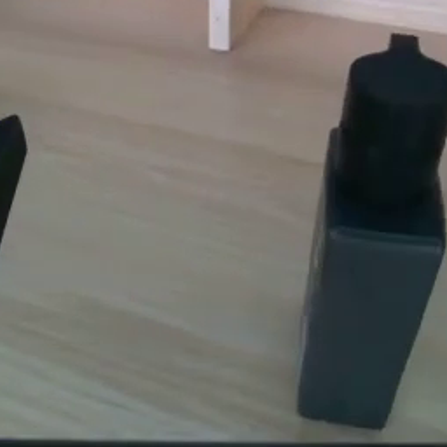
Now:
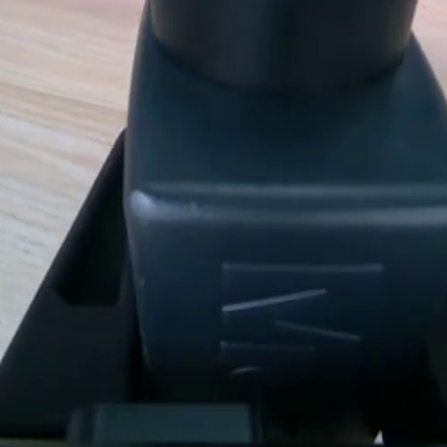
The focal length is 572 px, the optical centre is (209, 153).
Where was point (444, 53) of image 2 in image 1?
hidden
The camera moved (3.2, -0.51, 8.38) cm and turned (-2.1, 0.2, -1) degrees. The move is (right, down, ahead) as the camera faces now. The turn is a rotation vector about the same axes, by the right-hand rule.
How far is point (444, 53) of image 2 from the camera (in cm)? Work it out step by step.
In image 1: hidden, so can't triangulate
Depth ≈ 34.3 cm
